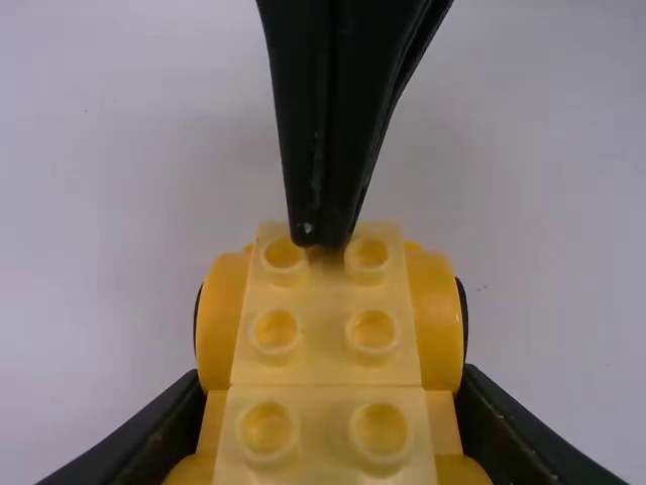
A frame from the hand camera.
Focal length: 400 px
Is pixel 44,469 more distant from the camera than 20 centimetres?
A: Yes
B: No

B

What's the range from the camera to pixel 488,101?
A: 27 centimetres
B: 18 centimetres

B

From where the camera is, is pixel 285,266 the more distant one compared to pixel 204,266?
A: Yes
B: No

B

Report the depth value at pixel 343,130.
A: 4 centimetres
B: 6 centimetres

B

